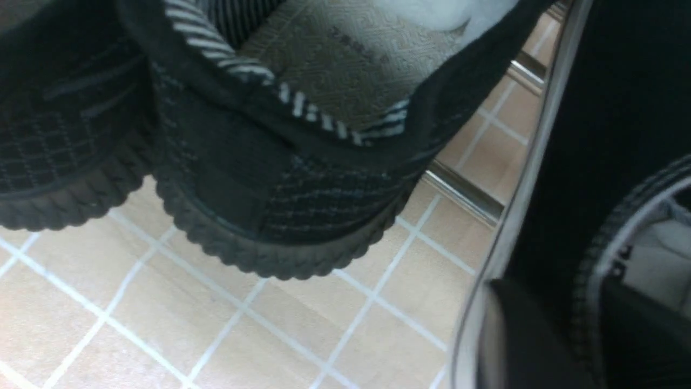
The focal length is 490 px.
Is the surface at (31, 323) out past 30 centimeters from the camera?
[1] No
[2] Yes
[1] No
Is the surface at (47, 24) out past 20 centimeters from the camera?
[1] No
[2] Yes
[1] No
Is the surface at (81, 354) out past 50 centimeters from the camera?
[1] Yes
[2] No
[2] No
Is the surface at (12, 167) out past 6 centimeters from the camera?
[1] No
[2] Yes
[2] Yes
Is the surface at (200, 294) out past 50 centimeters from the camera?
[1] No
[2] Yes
[1] No
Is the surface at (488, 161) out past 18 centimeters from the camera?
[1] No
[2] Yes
[2] Yes
